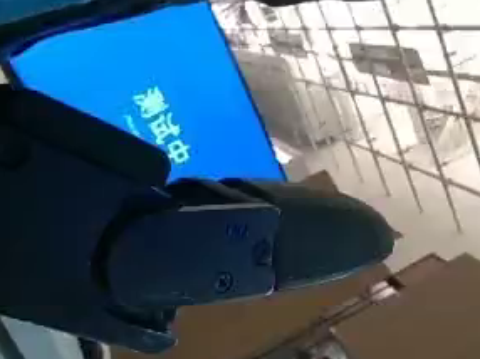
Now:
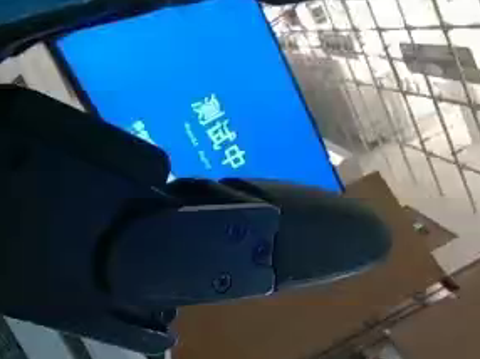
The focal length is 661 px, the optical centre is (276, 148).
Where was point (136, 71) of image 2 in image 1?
[76, 60]
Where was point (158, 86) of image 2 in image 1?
[99, 76]
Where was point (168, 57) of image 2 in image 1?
[110, 47]
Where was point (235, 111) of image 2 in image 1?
[180, 105]
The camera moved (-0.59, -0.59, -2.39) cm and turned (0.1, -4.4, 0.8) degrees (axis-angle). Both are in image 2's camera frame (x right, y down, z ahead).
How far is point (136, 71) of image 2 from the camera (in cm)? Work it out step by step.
In image 1: (76, 60)
Lens distortion: small
Corrected for the turn = (76, 60) rotated by (-0.1, 4.4, -0.8) degrees = (129, 65)
Disparity in x = 129 - 136 = -7 px, too small to triangulate
Depth: about 102.7 cm
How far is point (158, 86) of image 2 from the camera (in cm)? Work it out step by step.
In image 1: (99, 76)
Lens distortion: small
Corrected for the turn = (99, 76) rotated by (-0.1, 4.4, -0.8) degrees = (151, 80)
Disparity in x = 151 - 158 = -7 px, too small to triangulate
Depth: about 104.4 cm
